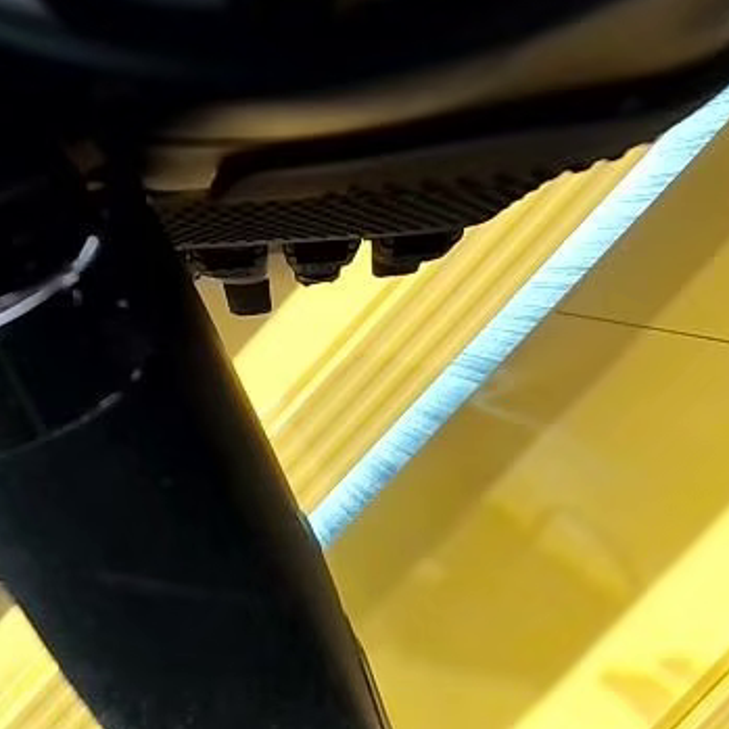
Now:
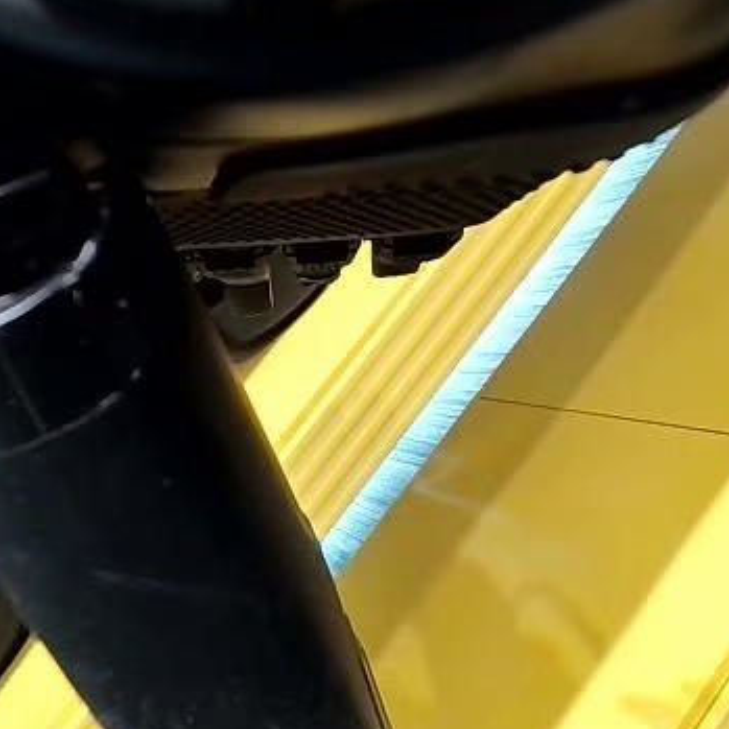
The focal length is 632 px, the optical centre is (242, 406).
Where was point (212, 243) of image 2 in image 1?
on the gripper
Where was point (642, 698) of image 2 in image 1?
[691, 622]
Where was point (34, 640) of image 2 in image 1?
hidden
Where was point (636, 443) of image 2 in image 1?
[723, 368]
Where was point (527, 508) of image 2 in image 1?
[592, 429]
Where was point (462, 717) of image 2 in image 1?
[499, 625]
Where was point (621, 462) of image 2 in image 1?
[703, 387]
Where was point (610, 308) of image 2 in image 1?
[716, 221]
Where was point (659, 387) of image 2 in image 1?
out of view
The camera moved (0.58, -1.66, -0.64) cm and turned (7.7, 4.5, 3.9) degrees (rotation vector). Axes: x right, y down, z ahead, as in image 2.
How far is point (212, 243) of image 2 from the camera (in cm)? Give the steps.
Same point in image 1: it moves with the camera, so can't triangulate
Estimated depth: about 7.8 cm
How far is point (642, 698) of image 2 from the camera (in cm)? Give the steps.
Same point in image 1: (691, 622)
Lens distortion: small
Corrected for the turn = (691, 622) rotated by (-7.7, -4.5, -3.9) degrees = (657, 677)
Parallax in y = 677 - 698 = -21 px
Pixels from centre = 677 - 406 = 271 px
Depth = (focal length * move down - pixels from centre * move ahead) / parallax = (632 * (-1.66) - 271 * (-0.64)) / (-21) = (-1049.12 - (-173.44)) / (-21) = -875.68 / (-21) = 41.7 cm
